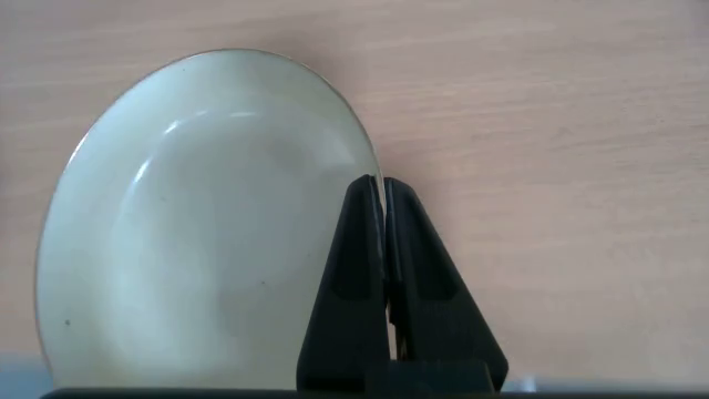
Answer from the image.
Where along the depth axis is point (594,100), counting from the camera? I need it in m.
0.21 metres

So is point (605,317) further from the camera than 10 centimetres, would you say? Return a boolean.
True

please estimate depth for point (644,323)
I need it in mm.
172 millimetres

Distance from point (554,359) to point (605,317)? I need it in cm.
3 centimetres

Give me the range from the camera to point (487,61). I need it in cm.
23 centimetres

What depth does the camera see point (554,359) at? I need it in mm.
177 millimetres

